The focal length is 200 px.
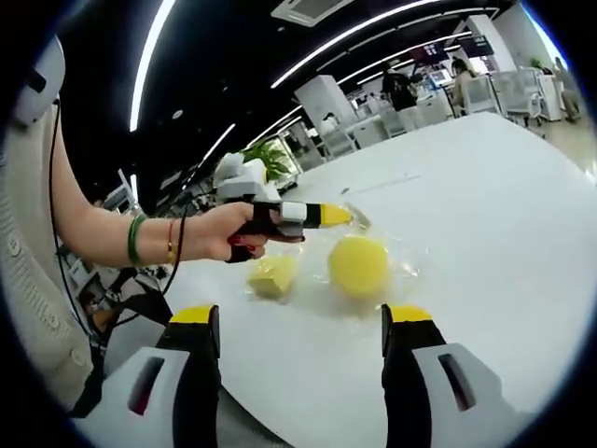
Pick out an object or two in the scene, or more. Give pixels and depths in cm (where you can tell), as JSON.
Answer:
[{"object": "smaller squarish yellow block", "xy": [271, 275], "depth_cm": 34.3}, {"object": "round yellow silicone block", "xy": [358, 264], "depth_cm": 24.5}, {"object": "clear plastic bag", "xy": [402, 269]}, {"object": "white table", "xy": [485, 215]}]

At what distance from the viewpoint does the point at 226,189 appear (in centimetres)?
24.7

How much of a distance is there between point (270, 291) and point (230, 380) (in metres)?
0.189

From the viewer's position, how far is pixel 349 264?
9.93 inches

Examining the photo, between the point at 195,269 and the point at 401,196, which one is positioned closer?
the point at 401,196

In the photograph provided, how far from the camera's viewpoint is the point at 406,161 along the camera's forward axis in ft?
1.819

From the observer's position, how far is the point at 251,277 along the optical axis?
0.372 m

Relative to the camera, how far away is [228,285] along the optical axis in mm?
495

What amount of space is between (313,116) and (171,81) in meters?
4.049

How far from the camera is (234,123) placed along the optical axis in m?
4.627

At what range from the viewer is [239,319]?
33.6 centimetres

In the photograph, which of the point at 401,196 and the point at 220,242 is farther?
the point at 401,196

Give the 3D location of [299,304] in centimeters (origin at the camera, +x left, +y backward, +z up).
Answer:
(0.0, -29.6, -13.4)

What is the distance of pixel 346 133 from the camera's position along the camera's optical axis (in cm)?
310.6

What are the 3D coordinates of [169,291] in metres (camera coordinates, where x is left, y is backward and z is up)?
(0.633, -0.757, -0.343)

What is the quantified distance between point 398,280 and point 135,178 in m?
5.290

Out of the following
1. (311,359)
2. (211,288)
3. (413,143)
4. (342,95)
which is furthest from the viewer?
(342,95)

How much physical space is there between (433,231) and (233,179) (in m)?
0.305
